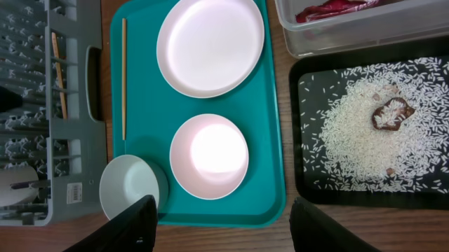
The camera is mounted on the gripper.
Operator: How much distance separates the camera from the black tray at (302,105)? Roughly is fine. Write numbers in words.
Robot: thirty-three centimetres
Operator: How far to the left or right of where the gripper is pointing is the black tray at (302,105)? Roughly is fine. Write numbers in words.
Robot: right eleven centimetres
